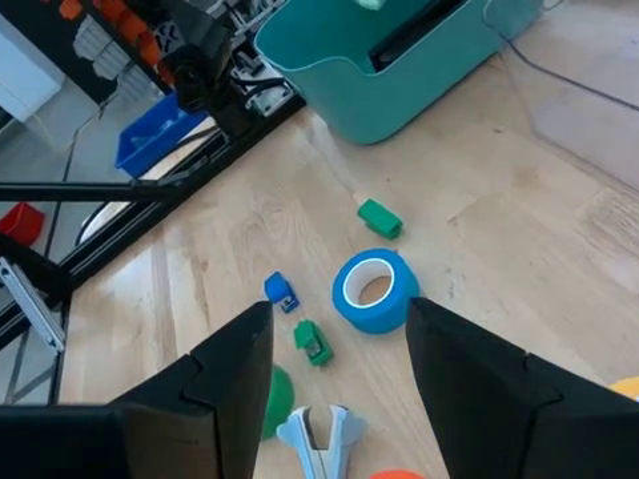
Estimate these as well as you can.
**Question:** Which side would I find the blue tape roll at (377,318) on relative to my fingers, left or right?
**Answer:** Right.

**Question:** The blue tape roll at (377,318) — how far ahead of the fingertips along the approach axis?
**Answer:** Roughly 175 millimetres.

